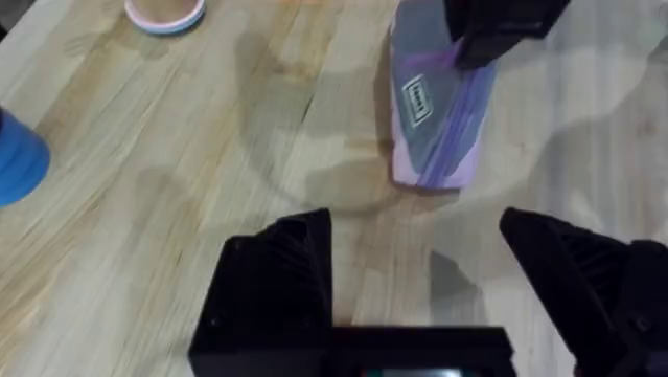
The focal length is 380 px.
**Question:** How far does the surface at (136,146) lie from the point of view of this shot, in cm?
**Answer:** Close to 34.4 centimeters.

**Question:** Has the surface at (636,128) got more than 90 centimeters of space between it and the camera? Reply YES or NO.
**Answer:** NO

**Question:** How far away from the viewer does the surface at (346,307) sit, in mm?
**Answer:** Roughly 298 millimeters from the viewpoint.

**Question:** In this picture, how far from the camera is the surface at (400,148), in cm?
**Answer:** The camera is 32.8 centimeters from the surface at (400,148).

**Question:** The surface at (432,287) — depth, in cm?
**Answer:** I'd estimate 31.0 centimeters.

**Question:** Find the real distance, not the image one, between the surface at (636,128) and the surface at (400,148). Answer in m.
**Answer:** Straight line: 0.257 meters.

